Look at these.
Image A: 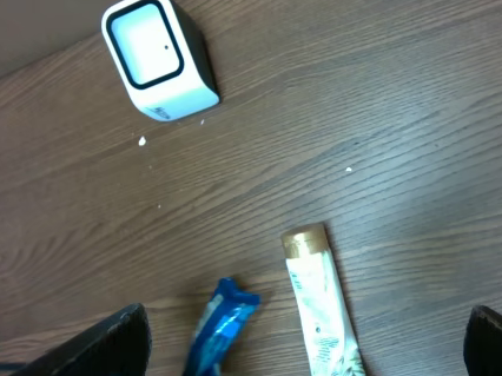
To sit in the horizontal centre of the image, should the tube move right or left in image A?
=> left
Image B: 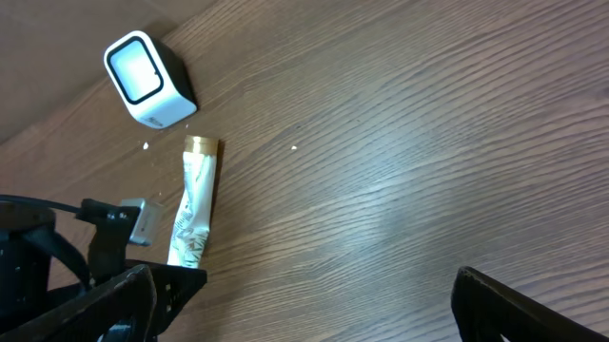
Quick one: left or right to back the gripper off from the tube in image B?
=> right
